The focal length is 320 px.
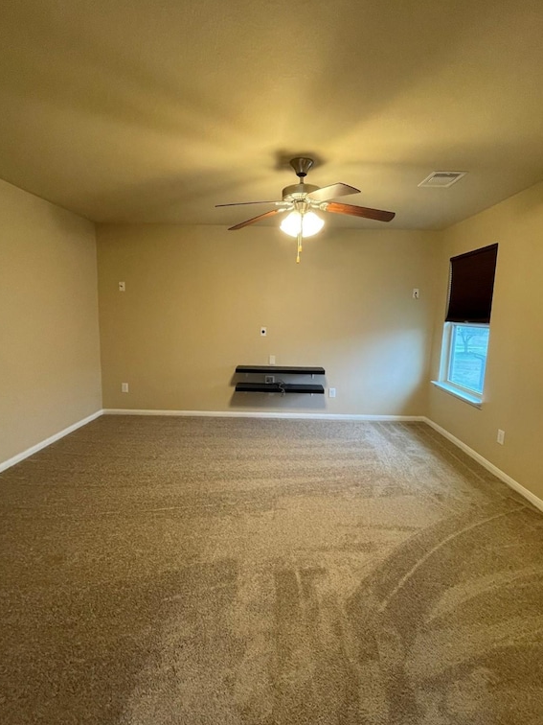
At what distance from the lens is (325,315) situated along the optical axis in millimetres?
4128

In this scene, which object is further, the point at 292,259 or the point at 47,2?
the point at 292,259

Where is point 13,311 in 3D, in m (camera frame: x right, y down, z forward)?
(-2.25, -0.46, 2.89)

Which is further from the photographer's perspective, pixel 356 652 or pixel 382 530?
pixel 382 530

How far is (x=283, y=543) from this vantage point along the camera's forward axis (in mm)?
2010

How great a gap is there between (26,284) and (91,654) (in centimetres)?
293

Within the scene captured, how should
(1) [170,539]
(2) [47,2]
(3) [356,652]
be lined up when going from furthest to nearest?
(1) [170,539] > (3) [356,652] > (2) [47,2]

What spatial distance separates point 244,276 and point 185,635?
3.48 meters

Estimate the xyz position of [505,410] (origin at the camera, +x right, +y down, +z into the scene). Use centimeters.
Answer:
(203, 41, 277)

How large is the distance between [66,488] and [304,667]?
216 cm

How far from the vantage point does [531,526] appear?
7.23 ft

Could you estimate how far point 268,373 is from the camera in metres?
4.18

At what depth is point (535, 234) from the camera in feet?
8.06

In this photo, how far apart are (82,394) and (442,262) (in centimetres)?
467

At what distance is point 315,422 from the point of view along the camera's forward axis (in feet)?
13.6

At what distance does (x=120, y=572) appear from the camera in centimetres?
180

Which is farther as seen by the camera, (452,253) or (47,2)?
(452,253)

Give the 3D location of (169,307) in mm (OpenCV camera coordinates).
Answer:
(-1291, -713, 4161)

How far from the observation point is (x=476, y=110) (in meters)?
1.59

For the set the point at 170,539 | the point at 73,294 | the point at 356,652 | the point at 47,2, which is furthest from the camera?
the point at 73,294

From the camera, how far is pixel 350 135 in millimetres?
1860

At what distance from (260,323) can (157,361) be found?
1.43 meters

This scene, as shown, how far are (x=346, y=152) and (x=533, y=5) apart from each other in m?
1.10
